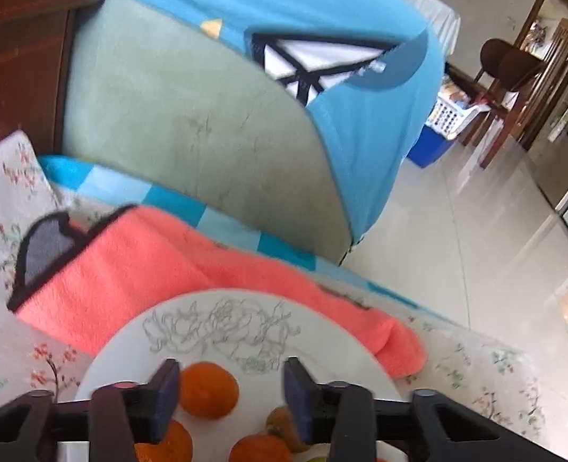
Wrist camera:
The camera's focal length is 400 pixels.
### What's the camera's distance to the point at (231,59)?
~29.4 cm

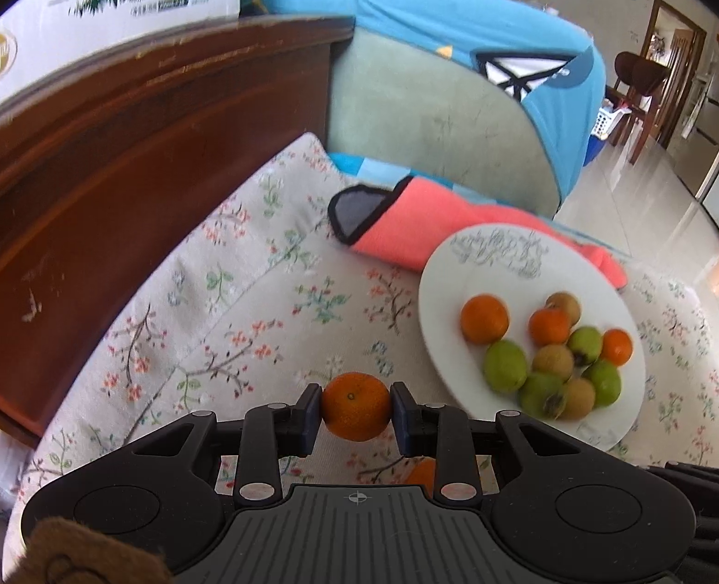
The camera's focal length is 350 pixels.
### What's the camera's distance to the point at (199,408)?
~18.2 cm

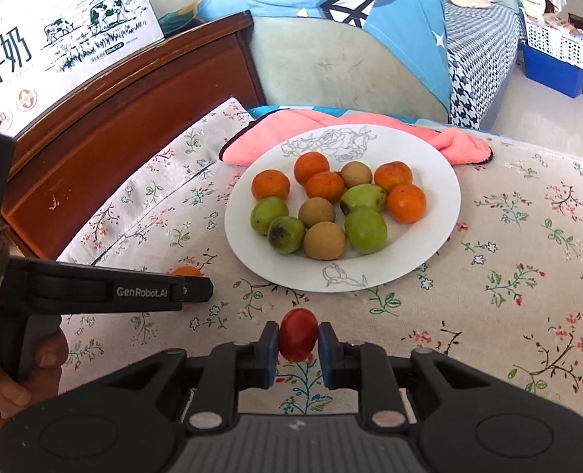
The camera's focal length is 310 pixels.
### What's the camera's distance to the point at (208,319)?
~22.3 cm

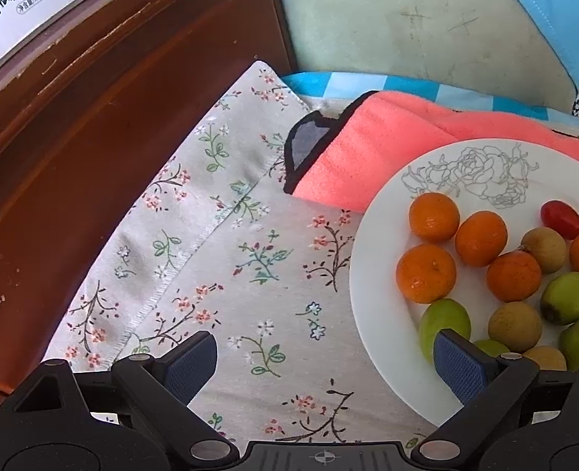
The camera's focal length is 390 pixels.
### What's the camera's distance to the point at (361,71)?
~40.4 cm

